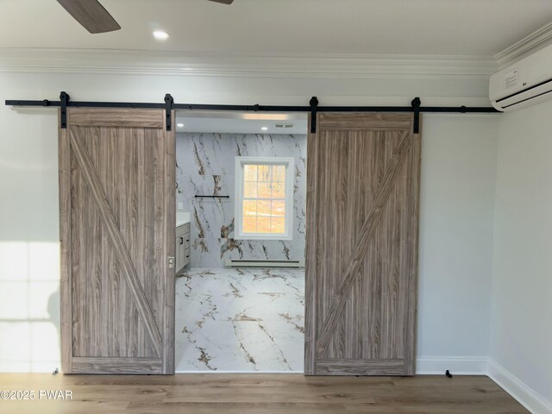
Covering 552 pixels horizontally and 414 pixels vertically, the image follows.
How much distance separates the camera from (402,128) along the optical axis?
2766 millimetres

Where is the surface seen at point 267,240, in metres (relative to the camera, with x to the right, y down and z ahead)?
(-0.16, 0.63, 6.44)

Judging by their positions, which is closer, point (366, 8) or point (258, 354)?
point (366, 8)

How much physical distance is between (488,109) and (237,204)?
4451 millimetres

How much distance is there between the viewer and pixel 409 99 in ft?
9.18

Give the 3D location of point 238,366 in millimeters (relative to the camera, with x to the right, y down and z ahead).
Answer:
(-327, 1389, 2959)

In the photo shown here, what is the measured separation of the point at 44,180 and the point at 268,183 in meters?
4.12

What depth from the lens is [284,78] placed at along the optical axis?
2.79 metres

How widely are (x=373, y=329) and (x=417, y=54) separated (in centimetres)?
226

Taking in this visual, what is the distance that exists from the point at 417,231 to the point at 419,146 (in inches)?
27.5

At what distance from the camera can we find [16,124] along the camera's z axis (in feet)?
8.98

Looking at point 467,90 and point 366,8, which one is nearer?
point 366,8

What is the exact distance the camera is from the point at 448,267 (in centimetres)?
287

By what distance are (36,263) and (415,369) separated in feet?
10.7

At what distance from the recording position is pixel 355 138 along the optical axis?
2766mm

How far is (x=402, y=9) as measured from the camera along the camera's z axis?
2025 millimetres

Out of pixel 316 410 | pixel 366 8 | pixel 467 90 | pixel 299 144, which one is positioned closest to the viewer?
pixel 366 8

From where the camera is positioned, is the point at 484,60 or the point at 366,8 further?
the point at 484,60

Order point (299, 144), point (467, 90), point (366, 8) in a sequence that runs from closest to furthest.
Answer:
point (366, 8) < point (467, 90) < point (299, 144)

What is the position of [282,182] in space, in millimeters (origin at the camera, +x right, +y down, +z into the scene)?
(124, -470, 6480)

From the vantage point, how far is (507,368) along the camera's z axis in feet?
8.79

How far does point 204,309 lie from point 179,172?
2908 mm

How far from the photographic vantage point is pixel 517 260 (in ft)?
8.54
